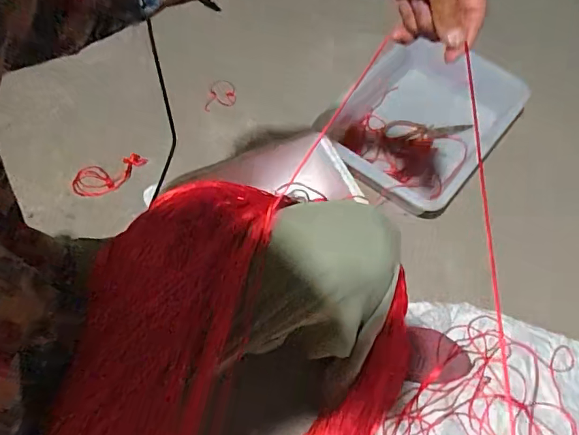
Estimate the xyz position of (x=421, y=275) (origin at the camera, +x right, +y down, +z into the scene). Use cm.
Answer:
(25.8, 11.4, 90.8)

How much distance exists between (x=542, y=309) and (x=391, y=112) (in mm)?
776

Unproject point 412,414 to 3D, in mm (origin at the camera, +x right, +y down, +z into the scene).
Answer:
(197, 316, 742)

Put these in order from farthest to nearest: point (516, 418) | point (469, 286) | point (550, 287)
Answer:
1. point (550, 287)
2. point (469, 286)
3. point (516, 418)

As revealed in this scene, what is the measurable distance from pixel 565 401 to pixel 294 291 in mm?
641

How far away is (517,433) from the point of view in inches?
29.07

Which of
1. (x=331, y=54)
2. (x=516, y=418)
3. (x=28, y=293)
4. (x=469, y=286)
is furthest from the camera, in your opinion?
(x=331, y=54)

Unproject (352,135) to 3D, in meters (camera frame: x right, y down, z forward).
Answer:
(0.140, -0.183, 1.032)

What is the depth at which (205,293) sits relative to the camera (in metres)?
0.378

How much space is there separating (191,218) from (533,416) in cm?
67.4

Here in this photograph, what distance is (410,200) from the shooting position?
2.782ft

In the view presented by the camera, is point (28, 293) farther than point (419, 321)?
No

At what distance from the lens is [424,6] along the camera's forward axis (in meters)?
0.383

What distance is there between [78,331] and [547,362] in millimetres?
757

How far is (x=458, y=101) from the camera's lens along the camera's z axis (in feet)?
3.424

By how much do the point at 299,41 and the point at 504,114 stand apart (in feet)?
1.628

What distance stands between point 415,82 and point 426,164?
0.190 m

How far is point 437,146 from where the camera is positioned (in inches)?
39.43

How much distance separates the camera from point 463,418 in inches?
29.39

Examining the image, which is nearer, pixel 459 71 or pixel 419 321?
pixel 419 321

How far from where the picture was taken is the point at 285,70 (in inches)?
42.90

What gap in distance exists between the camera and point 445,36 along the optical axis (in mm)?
376

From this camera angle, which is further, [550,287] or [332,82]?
[550,287]
